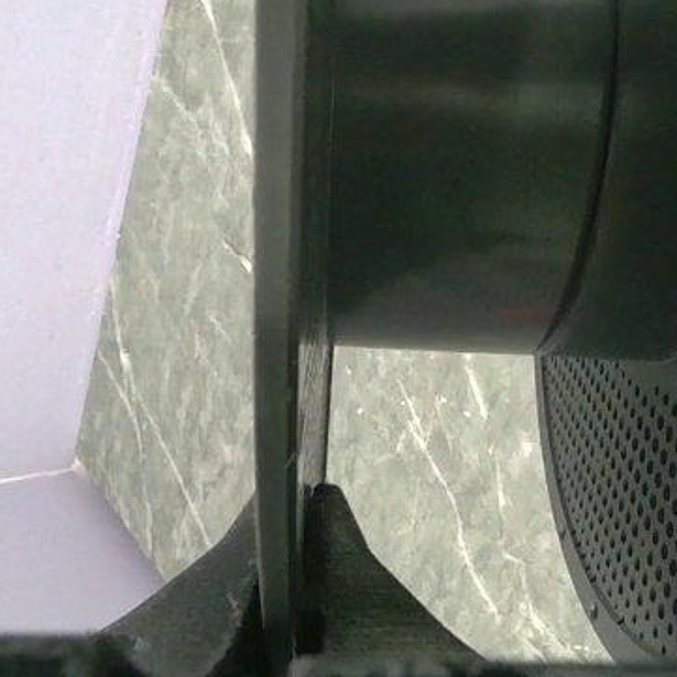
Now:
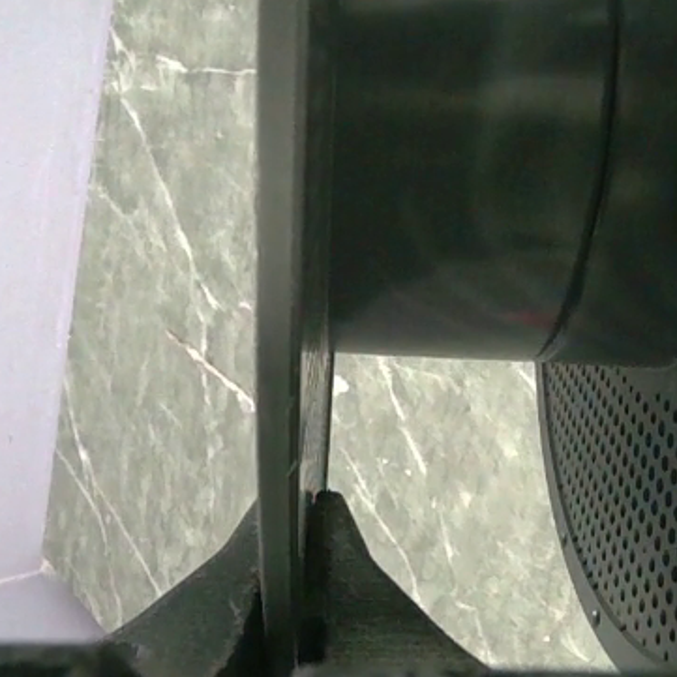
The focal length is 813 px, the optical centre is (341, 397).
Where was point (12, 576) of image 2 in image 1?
[43, 472]
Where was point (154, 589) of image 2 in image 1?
[186, 503]
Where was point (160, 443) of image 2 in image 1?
[205, 355]
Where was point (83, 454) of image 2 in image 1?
[124, 358]
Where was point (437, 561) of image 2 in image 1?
[487, 509]
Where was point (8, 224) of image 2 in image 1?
[65, 110]
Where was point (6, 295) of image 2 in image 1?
[58, 186]
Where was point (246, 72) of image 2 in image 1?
out of view
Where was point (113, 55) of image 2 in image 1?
out of view
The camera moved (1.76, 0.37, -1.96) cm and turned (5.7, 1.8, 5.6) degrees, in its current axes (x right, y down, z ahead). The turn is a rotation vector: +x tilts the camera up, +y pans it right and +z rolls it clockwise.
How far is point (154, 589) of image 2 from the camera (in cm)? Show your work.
In image 1: (186, 503)
Lens distortion: small
Corrected for the turn = (186, 503) rotated by (-5.7, -1.8, -5.6) degrees = (172, 604)
Shift in x = 172 - 154 = 18 px
Pixels from centre = 172 - 341 = -169 px
Depth = (focal length · move right - pixels from centre · move ahead) / shift = (813 · 1.76 - (-169) · (-1.96)) / 18 = (1430.88 - 331.24) / 18 = 1099.64 / 18 = 61.1 cm
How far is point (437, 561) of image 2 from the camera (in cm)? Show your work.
In image 1: (487, 509)
Lens distortion: small
Corrected for the turn = (487, 509) rotated by (-5.7, -1.8, -5.6) degrees = (477, 578)
Shift in x = 477 - 437 = 40 px
Pixels from centre = 477 - 341 = 136 px
Depth = (focal length · move right - pixels from centre · move ahead) / shift = (813 · 1.76 - 136 · (-1.96)) / 40 = (1430.88 - (-266.56)) / 40 = 1697.44 / 40 = 42.4 cm
